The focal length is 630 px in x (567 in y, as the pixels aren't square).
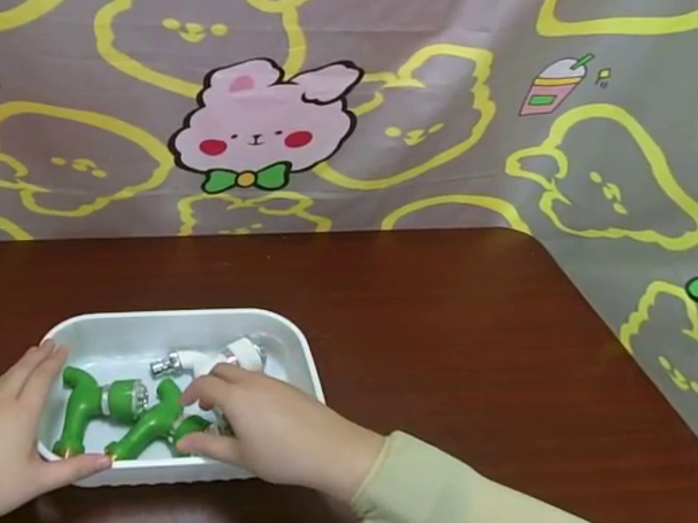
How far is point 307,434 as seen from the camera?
45.3 cm

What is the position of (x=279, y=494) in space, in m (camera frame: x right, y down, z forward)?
(-0.061, 0.215, 0.560)

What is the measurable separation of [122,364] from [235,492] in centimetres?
16.2

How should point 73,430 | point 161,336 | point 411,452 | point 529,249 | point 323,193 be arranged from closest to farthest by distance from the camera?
point 411,452, point 73,430, point 161,336, point 323,193, point 529,249

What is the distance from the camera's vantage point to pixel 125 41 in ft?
1.697

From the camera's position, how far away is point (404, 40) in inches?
24.33

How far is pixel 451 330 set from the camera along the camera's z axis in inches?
29.45

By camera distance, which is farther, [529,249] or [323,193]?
[529,249]

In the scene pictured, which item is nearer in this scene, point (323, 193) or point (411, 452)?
point (411, 452)

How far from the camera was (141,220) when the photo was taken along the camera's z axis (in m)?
0.721

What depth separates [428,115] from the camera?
0.680 metres

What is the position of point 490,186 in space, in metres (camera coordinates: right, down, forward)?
(0.166, -0.104, 0.837)

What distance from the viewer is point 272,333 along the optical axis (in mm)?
633

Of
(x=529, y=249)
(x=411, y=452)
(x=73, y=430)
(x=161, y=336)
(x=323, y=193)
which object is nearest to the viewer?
(x=411, y=452)

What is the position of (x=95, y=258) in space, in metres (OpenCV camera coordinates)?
(-0.297, 0.000, 0.715)

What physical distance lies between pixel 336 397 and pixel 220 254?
0.237 m

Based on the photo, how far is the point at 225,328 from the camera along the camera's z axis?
0.641m

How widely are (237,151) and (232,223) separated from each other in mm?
131

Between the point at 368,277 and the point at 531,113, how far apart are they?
27.0cm

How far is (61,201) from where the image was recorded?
66.4 cm

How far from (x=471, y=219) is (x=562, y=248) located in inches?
4.34

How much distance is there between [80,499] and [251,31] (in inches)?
18.48
